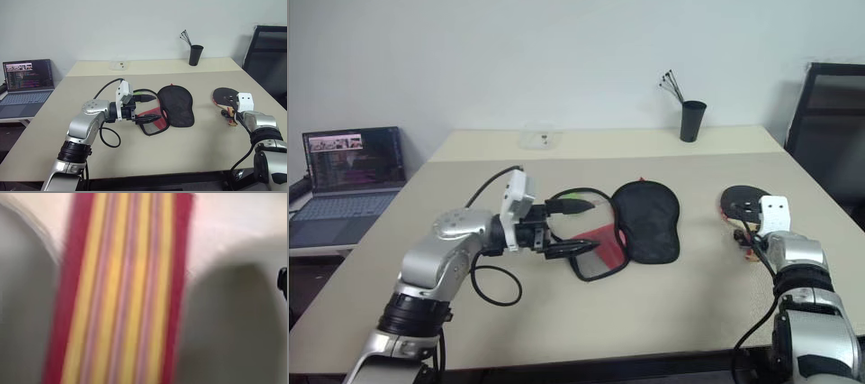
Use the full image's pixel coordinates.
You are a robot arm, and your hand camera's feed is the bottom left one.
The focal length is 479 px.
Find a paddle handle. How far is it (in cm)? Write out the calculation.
Location: (109, 374)
Opposite edges: (49, 349), (173, 371)
Apparent span = √((173 − 49)² + (371 − 349)²) = 126 px
Actual span ≈ 2.4 cm
Distance = focal length × actual span / apparent span = 479 × 2.4 / 126 = 9.1 cm
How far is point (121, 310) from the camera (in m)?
0.094
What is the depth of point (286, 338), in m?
0.111
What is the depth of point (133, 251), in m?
0.097
